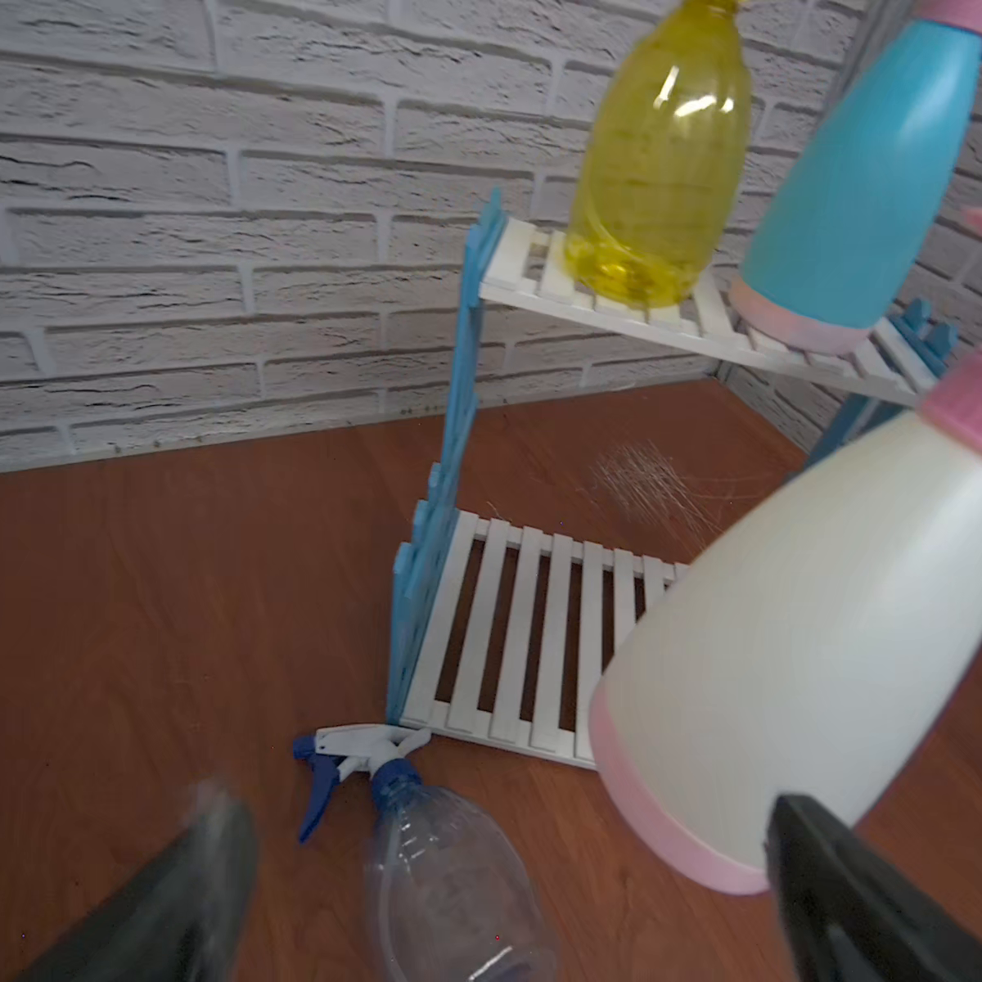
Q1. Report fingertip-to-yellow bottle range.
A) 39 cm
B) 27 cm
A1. B) 27 cm

